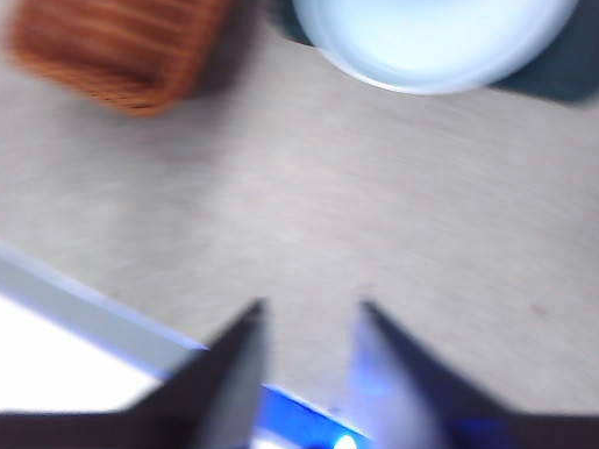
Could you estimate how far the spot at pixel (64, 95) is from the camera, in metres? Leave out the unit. 0.521
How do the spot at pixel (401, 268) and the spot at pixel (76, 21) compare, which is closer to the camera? spot at pixel (401, 268)
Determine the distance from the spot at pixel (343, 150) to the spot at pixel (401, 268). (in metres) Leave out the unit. 0.105
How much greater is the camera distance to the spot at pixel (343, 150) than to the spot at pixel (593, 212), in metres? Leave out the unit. 0.065
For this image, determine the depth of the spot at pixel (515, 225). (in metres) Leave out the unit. 0.369
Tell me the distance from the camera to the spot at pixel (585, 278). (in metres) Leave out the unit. 0.350
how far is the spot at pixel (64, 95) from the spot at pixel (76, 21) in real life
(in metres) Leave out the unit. 0.072
